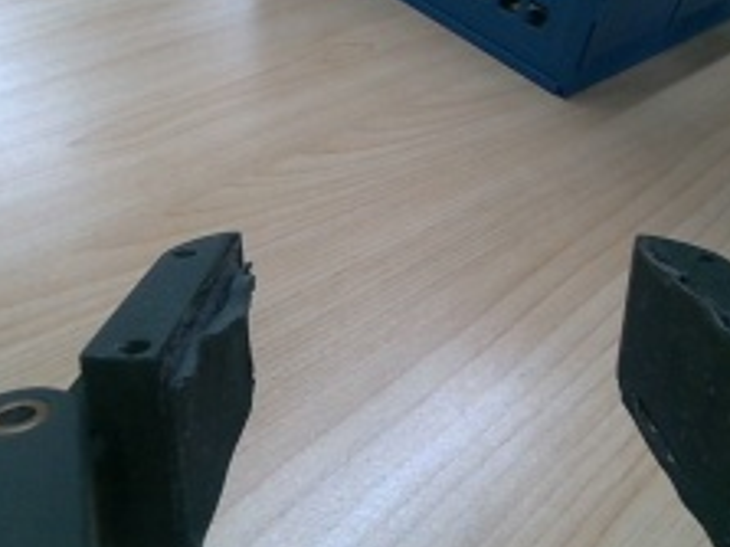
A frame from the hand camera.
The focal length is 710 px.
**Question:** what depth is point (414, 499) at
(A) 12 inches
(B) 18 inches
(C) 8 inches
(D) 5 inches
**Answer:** C

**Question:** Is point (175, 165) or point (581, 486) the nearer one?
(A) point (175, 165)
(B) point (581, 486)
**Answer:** B

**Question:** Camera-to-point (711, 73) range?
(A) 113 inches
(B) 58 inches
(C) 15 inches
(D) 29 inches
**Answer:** C

